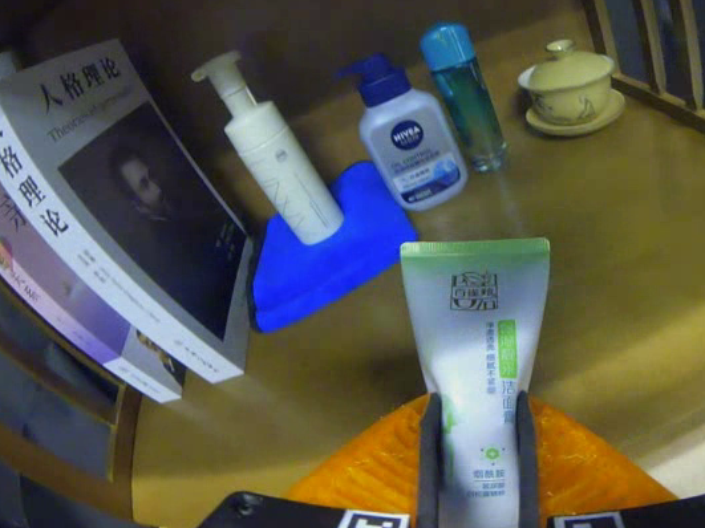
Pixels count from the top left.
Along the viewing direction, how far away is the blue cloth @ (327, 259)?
310 millimetres
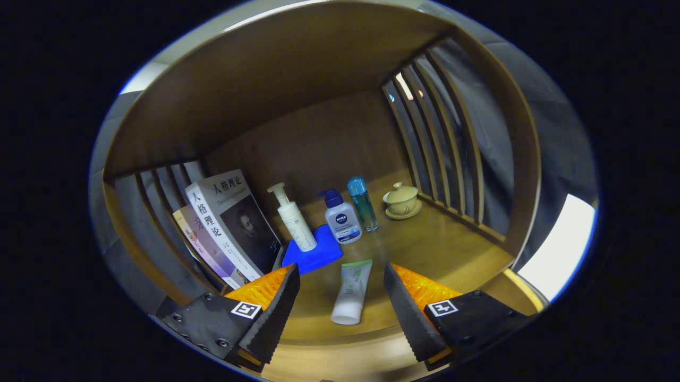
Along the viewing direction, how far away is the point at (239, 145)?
381 millimetres
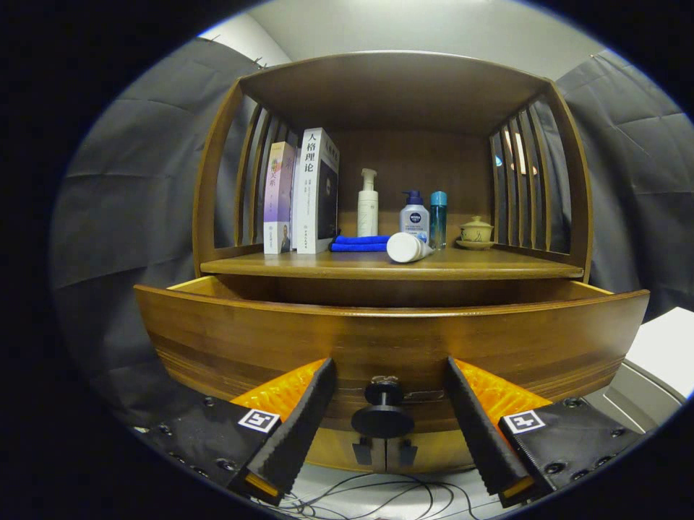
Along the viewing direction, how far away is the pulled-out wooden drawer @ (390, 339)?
134 millimetres
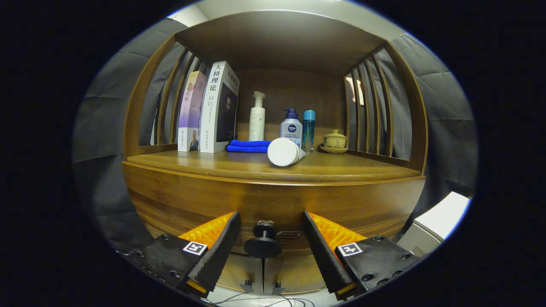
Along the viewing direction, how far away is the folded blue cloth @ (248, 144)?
319 millimetres
